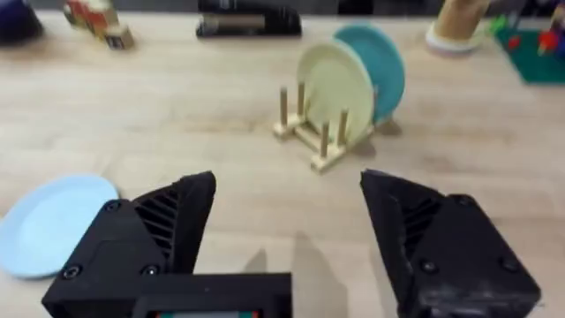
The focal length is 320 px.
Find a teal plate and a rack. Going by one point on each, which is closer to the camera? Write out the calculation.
Teal plate: at (380, 68), depth: about 34.6 cm
Rack: at (304, 124), depth: about 40.1 cm
Depths: 34.6 < 40.1
Closer: teal plate
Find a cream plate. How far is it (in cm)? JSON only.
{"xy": [335, 88], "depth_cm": 34.3}
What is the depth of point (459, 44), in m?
0.497
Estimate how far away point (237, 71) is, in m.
0.497
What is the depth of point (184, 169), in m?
0.371
